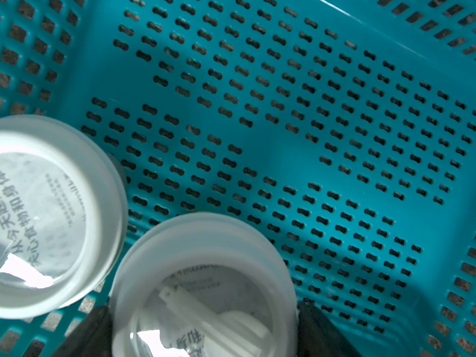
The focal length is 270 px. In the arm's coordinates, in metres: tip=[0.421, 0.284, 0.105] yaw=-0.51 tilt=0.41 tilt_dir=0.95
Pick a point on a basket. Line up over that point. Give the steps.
Basket: pixel (325, 79)
Going straight down, the gripper lands at: (203, 315)
Error right in the picture ≈ 0.086 m
Error up in the picture ≈ 0.098 m
Picture right, in the arm's axes = (cos(yaw), sin(yaw)) = (cos(-0.51), sin(-0.51)) = (0.873, -0.488)
Picture up, in the arm's axes = (-sin(yaw), cos(yaw)) = (0.488, 0.873)
Move = error right · picture right + error up · picture up = 0.086 · (0.873, -0.488) + 0.098 · (0.488, 0.873) = (0.123, 0.044) m
Target = tip + move = (0.421, 0.284) + (0.123, 0.044) = (0.544, 0.328) m
Distance to move = √(0.123² + 0.044²) = 0.131 m
Already lined up (within 0.02 m)? 0.131 ≥ 0.02, so no
